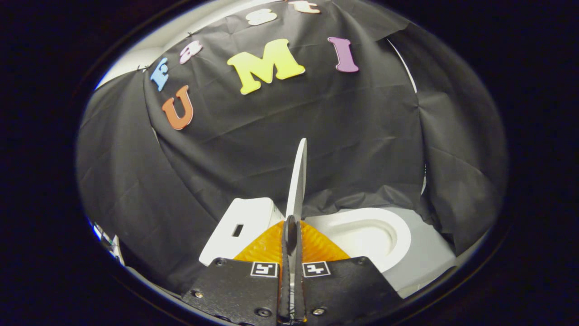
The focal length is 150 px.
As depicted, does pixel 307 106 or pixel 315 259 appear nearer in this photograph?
pixel 315 259

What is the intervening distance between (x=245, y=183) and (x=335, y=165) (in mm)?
638

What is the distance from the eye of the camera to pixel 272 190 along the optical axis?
102.2cm

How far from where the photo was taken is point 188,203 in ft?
3.382

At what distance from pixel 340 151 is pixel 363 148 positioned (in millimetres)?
145

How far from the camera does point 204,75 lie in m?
0.573

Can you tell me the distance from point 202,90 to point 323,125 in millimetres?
764

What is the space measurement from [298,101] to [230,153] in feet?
1.790

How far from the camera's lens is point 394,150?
0.740m

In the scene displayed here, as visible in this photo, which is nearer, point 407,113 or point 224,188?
point 407,113

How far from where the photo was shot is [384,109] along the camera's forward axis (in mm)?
644

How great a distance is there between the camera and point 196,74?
1.832ft

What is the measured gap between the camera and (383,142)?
2.516 feet

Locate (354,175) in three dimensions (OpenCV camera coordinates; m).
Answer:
(0.410, 0.078, 0.924)

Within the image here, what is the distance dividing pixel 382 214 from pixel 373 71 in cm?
80.1

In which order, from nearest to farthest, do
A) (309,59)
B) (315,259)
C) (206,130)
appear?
(315,259) → (309,59) → (206,130)

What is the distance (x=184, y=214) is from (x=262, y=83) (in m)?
1.347

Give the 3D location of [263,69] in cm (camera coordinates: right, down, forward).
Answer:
(-15.2, -55.4, 56.7)

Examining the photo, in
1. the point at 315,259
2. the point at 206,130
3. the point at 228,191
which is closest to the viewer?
the point at 315,259

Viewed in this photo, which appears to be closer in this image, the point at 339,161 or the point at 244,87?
the point at 244,87

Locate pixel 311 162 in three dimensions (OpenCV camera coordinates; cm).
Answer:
(10.9, -2.2, 89.0)

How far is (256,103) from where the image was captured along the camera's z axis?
688 millimetres

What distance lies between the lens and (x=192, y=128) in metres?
0.763
